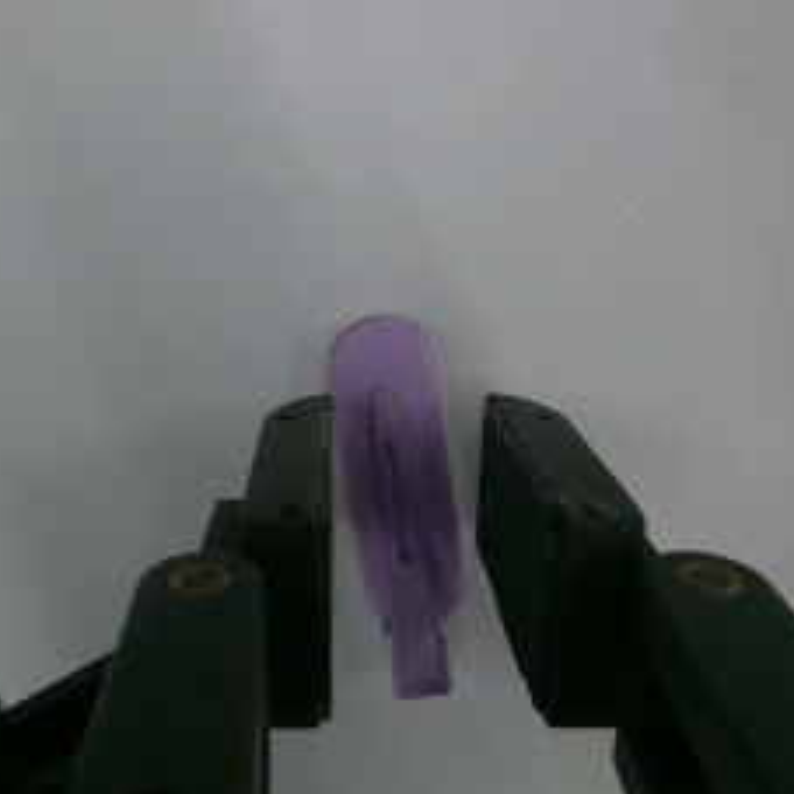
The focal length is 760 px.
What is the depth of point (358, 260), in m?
0.112
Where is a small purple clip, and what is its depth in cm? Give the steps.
Position in the image: (383, 376)
Opposite edges: (373, 319), (429, 693)
Size in the image = √((429 − 373)² + (693 − 319)²) = 378 px
True size ≈ 5.1 cm
Distance = focal length × true size ÷ size in the image = 760 × 5.1 ÷ 378 = 10.3 cm
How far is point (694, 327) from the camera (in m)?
0.111
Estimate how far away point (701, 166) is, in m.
0.108
